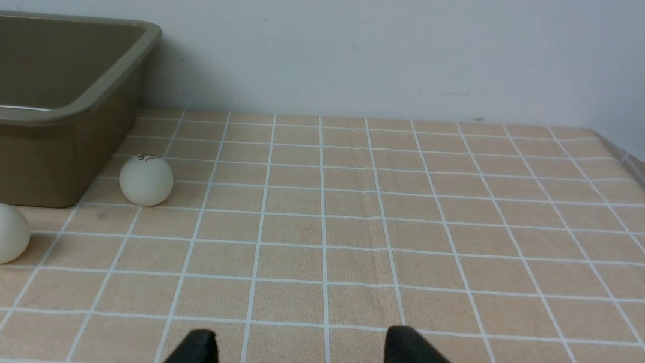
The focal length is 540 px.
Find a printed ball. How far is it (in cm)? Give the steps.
Pixel: (145, 172)
Opposite edges: (120, 173), (171, 188)
Span in pixels = √((171 − 120)² + (188 − 173)²) = 53 px
True span ≈ 3.9 cm
Depth = focal length × true span / span in pixels = 540 × 3.9 / 53 = 39.7 cm
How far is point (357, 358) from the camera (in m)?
0.315
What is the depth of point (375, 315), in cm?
34.3
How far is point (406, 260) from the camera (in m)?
0.390
